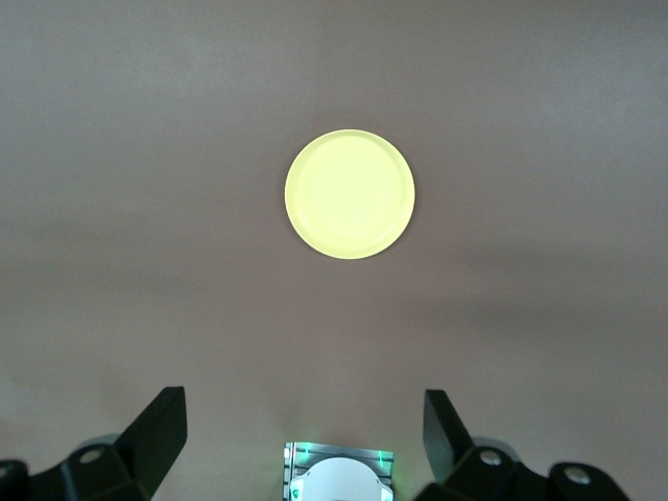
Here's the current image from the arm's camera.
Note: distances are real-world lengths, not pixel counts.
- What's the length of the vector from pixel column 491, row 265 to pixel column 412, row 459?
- 36.6 centimeters
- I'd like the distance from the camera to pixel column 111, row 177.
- 60.4 centimeters
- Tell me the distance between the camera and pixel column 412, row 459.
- 69.6 centimeters
